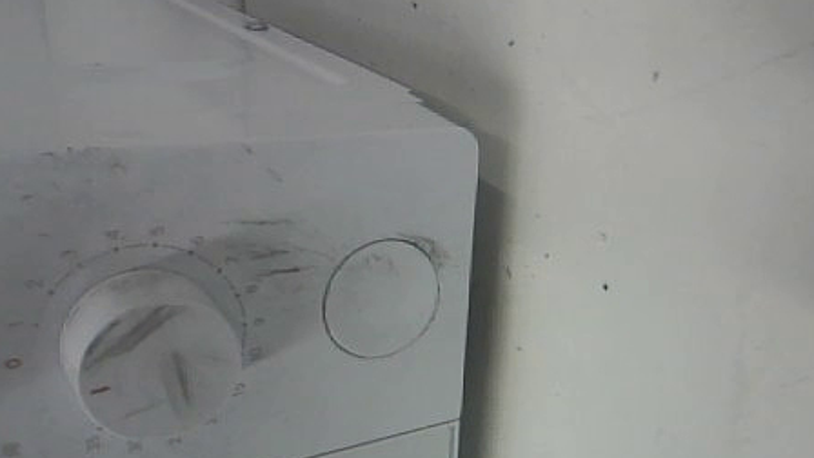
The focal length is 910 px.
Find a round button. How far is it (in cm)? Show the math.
Location: (382, 298)
Endpoints: (336, 345), (426, 255)
Span in pixels = √((426 − 336)² + (345 − 255)²) = 127 px
Real span ≈ 3.5 cm
Depth = focal length × real span ÷ span in pixels = 910 × 3.5 ÷ 127 = 25.1 cm
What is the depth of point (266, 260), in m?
0.23
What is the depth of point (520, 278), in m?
0.28
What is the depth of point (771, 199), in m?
0.19
